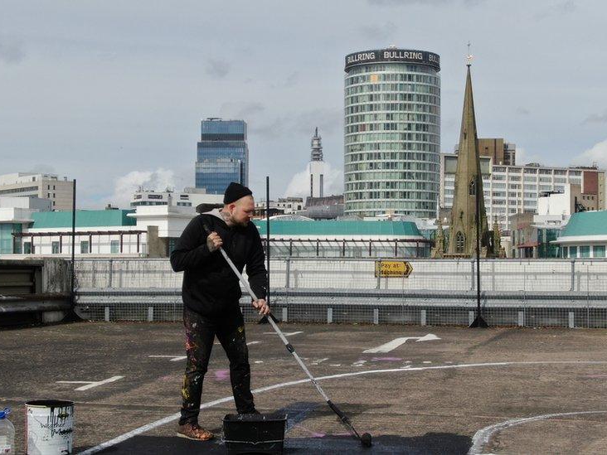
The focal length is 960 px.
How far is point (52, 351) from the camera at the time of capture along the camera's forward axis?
16722mm

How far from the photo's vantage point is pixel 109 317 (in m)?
25.6

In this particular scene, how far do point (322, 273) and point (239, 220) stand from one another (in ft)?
57.7

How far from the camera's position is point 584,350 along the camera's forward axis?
1729cm

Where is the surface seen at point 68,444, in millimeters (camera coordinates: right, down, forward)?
(-1853, 1715, 7629)

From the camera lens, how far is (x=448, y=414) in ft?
32.5

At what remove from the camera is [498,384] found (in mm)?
12422

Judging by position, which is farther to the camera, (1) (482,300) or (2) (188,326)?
(1) (482,300)

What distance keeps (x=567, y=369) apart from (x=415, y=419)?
5260 mm

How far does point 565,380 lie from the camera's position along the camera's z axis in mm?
12703

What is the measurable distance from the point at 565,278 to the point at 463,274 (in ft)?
8.83

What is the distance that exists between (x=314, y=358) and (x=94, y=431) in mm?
7259

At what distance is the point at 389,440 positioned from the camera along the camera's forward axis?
851cm

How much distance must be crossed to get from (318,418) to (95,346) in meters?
9.03

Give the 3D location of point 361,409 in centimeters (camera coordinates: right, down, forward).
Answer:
(62, 196, 1030)

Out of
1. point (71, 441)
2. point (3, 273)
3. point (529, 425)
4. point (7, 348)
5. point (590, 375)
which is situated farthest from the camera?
point (3, 273)

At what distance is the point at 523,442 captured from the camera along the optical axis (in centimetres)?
842

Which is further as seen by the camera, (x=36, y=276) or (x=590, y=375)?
(x=36, y=276)

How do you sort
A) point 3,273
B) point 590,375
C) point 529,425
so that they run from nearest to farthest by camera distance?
1. point 529,425
2. point 590,375
3. point 3,273

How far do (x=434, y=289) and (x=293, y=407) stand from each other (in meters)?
15.1

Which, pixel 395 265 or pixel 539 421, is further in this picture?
pixel 395 265

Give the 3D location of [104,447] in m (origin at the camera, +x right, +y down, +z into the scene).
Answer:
(-1.68, 1.87, 8.16)

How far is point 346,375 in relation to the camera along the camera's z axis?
13338mm
